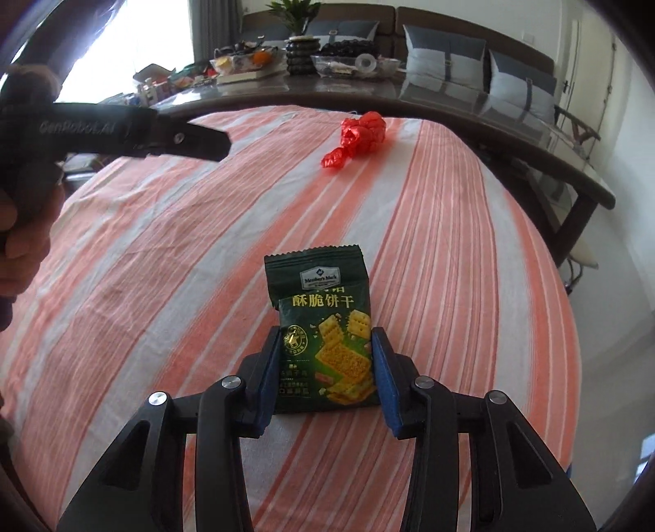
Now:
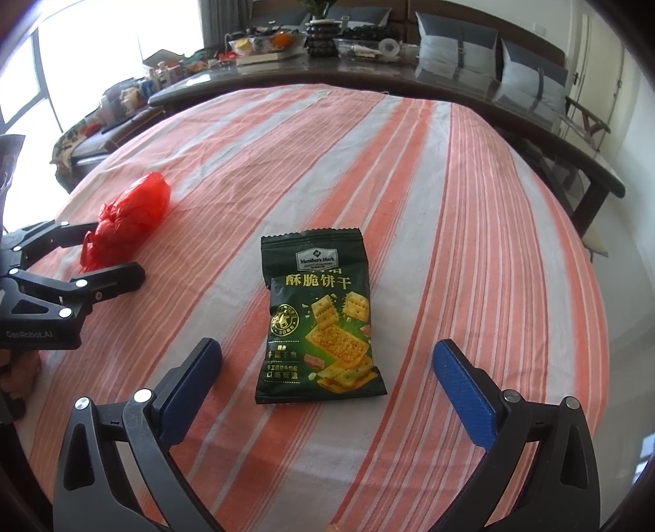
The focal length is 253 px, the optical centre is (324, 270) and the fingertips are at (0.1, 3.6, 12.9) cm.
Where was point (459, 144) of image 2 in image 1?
[420, 168]
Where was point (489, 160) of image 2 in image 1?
[452, 184]
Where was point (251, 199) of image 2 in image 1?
[189, 243]
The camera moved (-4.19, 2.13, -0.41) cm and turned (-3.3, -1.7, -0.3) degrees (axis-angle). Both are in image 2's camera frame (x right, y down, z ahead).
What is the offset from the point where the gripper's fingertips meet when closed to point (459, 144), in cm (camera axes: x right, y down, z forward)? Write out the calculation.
In image 1: (420, 168)
Lens distortion: too large to triangulate
Depth ~ 21.9 cm
Right of the camera ~ 14.4 cm
Down from the camera ~ -13.6 cm
Offset = (right, down, depth) - fingertips = (14.4, -13.6, 21.9) - (0.1, 3.6, 12.9) = (14.3, -17.2, 9.0) cm
If I closed now, would that point be between the fingertips? no
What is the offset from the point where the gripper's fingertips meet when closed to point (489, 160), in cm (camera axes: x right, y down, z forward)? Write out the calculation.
In image 1: (452, 184)
Lens distortion: too large to triangulate
Depth ~ 19.9 cm
Right of the camera ~ 16.7 cm
Down from the camera ~ -11.2 cm
Offset = (right, down, depth) - fingertips = (16.7, -11.2, 19.9) - (0.1, 3.6, 12.9) = (16.6, -14.8, 7.0) cm
If I closed now, would that point be between the fingertips? no
